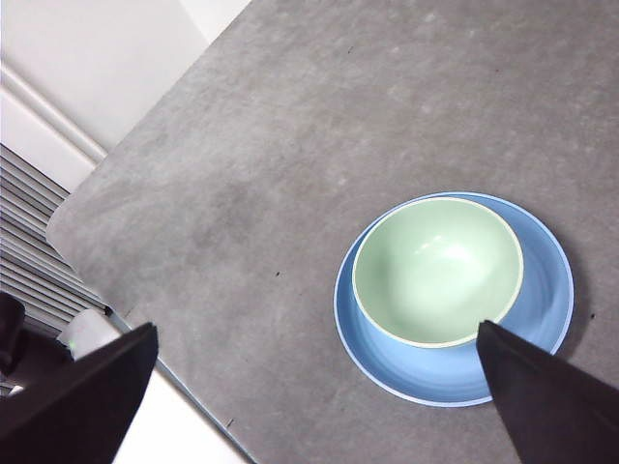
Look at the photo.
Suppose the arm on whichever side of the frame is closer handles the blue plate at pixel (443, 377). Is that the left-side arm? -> no
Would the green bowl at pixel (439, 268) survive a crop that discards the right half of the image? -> no
